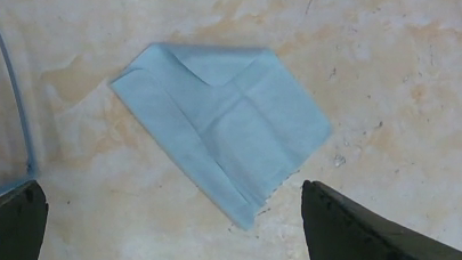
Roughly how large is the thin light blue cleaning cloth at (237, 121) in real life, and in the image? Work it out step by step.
Real size ≈ 12.9 cm
Edges: (162, 44), (288, 174)
Apparent size = sqrt((288 - 162)^2 + (174 - 44)^2) = 181 px
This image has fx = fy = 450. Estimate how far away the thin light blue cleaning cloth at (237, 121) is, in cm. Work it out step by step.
Distance from the camera = focal length * real size / apparent size = 450 * 12.9 / 181 = 32.1 cm
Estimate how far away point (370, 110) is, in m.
0.335
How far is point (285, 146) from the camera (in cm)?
32.3
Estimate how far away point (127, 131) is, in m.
0.308
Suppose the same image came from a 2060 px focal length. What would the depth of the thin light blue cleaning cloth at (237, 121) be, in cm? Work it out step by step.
Distance from the camera = focal length * real size / apparent size = 2060 * 12.9 / 181 = 146.8 cm
